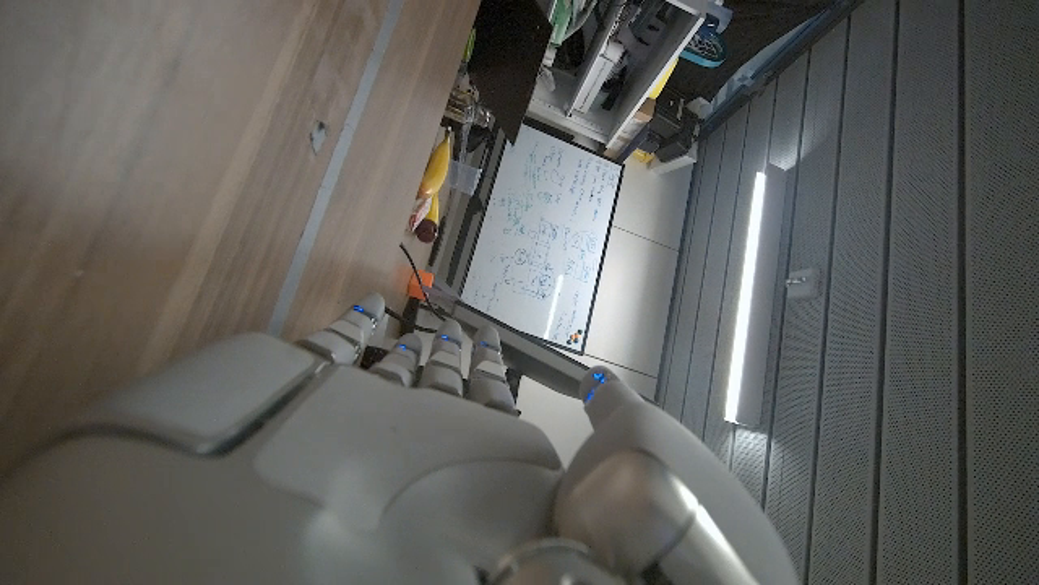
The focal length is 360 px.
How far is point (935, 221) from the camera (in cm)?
116.5
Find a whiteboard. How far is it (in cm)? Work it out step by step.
Pixel: (531, 278)
Edge pixels: (484, 219), (603, 254)
Size in the image = sqrt((603 - 484)^2 + (254 - 219)^2) = 124 px
Actual size: about 72.6 cm
Distance = focal length * actual size / size in the image = 360 * 72.6 / 124 = 210.8 cm
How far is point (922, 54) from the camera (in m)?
1.33
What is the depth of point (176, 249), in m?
0.12
